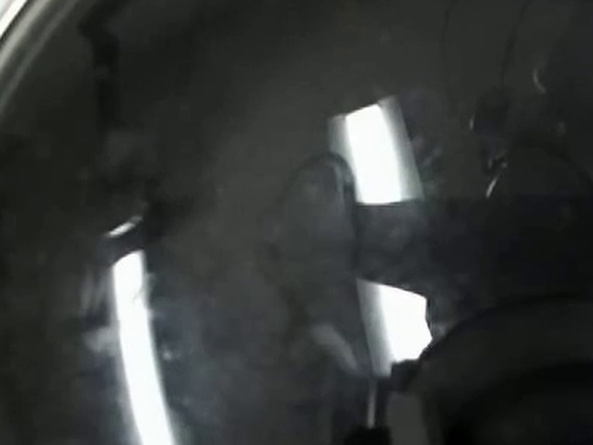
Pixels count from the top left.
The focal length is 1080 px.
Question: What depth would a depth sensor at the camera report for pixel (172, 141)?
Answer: 0.208 m.

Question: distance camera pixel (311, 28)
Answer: 0.205 m.

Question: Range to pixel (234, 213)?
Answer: 0.205 m.

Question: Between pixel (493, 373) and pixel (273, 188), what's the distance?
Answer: 0.067 m.

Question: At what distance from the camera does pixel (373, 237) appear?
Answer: 0.199 m.

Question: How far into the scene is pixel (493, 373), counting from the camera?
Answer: 0.153 m.

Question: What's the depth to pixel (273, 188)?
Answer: 0.204 m.

